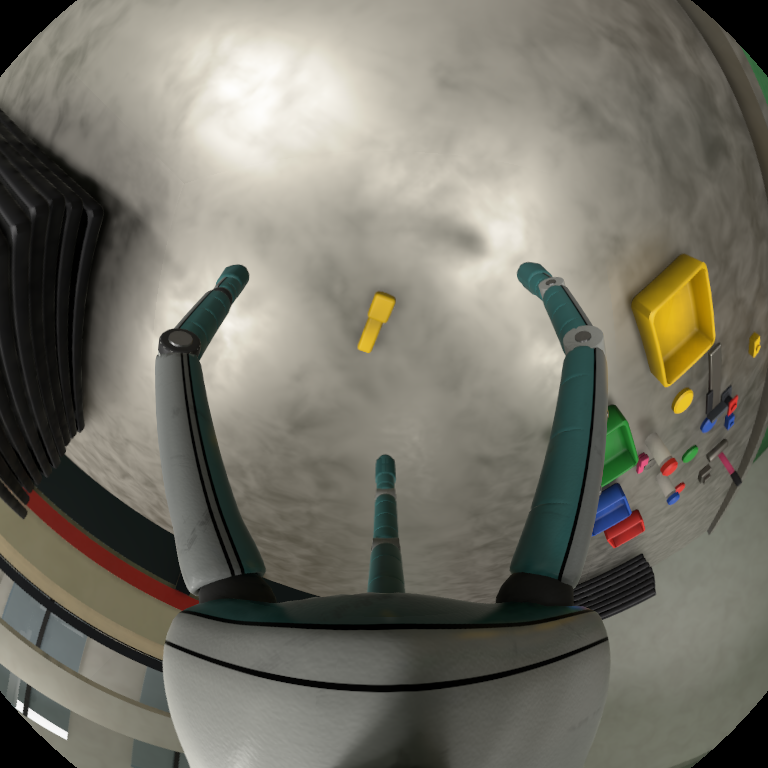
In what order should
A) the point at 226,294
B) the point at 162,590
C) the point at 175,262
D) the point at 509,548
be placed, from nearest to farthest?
the point at 226,294
the point at 175,262
the point at 509,548
the point at 162,590

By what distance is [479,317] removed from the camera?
238mm

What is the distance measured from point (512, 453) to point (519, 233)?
0.256 meters

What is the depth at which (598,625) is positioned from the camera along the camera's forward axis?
27 millimetres

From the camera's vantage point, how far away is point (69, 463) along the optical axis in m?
1.106

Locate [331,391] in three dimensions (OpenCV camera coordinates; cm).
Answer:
(-5.2, 0.7, 29.1)

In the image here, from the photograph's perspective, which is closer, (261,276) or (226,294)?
(226,294)

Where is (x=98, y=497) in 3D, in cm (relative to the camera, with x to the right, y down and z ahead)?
(-185.4, 73.7, 118.0)

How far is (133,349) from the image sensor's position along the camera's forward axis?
26.7cm

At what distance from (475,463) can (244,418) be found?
28.6 cm

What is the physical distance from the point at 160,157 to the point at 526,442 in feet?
1.595

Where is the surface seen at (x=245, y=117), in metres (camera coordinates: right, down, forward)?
(-0.104, -0.201, 0.141)

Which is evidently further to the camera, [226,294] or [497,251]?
[497,251]

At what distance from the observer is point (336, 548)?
530 millimetres

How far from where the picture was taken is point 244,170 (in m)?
0.168

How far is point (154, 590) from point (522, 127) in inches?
93.14

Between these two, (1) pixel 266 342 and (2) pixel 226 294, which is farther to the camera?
(1) pixel 266 342

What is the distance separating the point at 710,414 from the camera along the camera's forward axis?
27.8 centimetres

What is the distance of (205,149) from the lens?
0.153 m

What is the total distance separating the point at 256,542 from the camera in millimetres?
556

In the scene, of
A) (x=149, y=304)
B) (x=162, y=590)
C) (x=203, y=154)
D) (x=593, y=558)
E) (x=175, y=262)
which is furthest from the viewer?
(x=162, y=590)

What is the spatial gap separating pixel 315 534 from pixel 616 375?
53.9cm

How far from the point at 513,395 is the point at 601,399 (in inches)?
9.42
